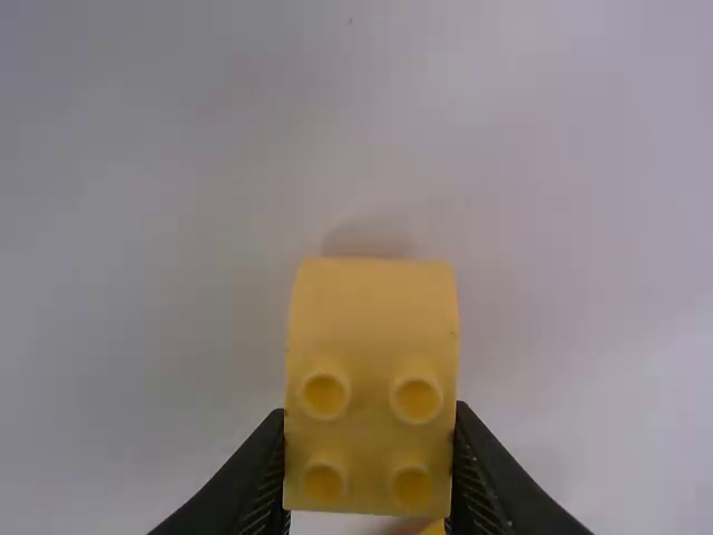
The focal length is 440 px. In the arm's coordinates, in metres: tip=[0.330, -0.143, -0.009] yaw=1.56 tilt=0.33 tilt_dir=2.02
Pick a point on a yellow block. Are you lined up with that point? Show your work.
Yellow block: pixel (372, 323)
Spot straight below the gripper: (368, 429)
Error right in the picture ≈ 0.000 m
Error up in the picture ≈ 0.028 m
Picture right, in the arm's axes = (cos(yaw), sin(yaw)) = (cos(1.56), sin(1.56)) = (0.011, 1.000)
Picture up, in the arm's axes = (-sin(yaw), cos(yaw)) = (-1.000, 0.011)
Move = error right · picture right + error up · picture up = 0.000 · (0.011, 1.000) + 0.028 · (-1.000, 0.011) = (-0.028, 0.000) m
Target = tip + move = (0.330, -0.143) + (-0.028, 0.000) = (0.302, -0.143) m
Length of the move = √((-0.028)² + 0.000²) = 0.028 m
Lined up (within 0.02 m)? 0.028 ≥ 0.02, so no
